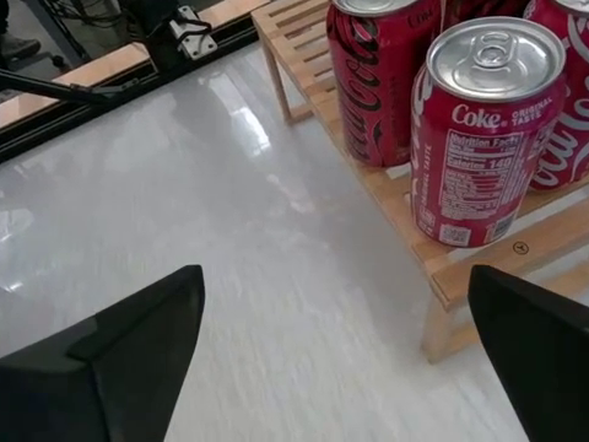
the surface at column 30, row 36 camera range: 237.5 centimeters
the surface at column 171, row 285 observed depth: 9.0 centimeters
the surface at column 73, row 253 distance from lens: 55.6 centimeters
farther object (the surface at column 304, row 44 | the surface at column 447, row 100): the surface at column 304, row 44
farther from lens, the surface at column 313, row 279 or the surface at column 425, row 19: the surface at column 313, row 279
the surface at column 425, row 19 distance from the surface at column 313, row 279: 30.4 centimeters
